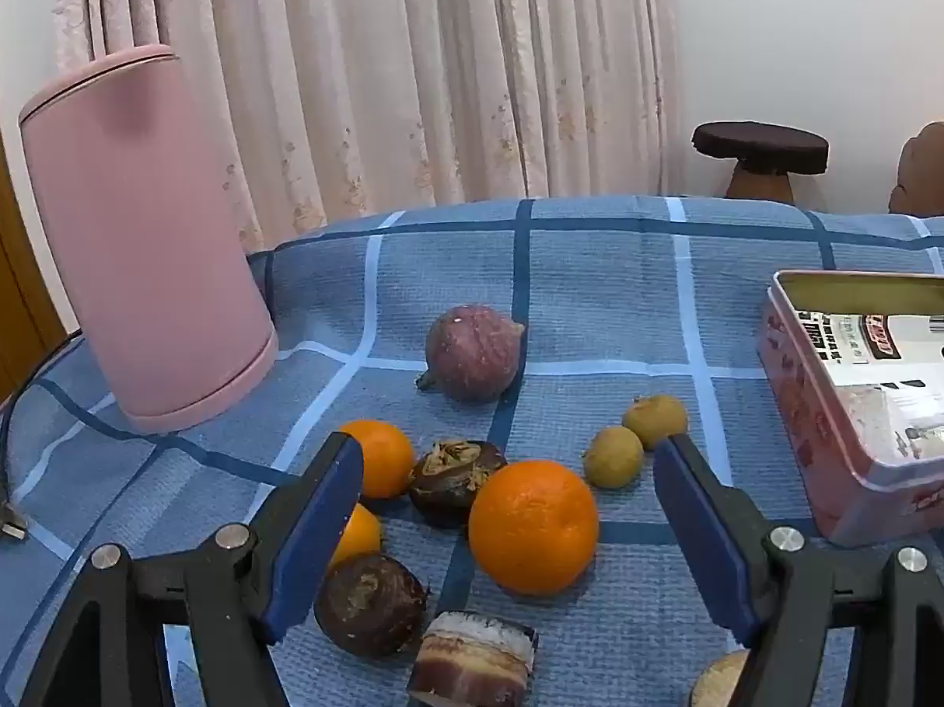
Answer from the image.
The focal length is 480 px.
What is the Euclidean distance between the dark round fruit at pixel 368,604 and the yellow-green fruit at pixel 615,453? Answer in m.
Approx. 0.111 m

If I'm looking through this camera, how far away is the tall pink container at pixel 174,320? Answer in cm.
Approx. 23.2 cm

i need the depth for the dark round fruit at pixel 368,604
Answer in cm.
Approx. 13.1 cm

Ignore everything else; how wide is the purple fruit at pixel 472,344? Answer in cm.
Approx. 4.7 cm

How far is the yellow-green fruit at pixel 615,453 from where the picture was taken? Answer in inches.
Approx. 7.3 in

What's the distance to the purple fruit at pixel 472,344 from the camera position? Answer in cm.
Approx. 22.9 cm

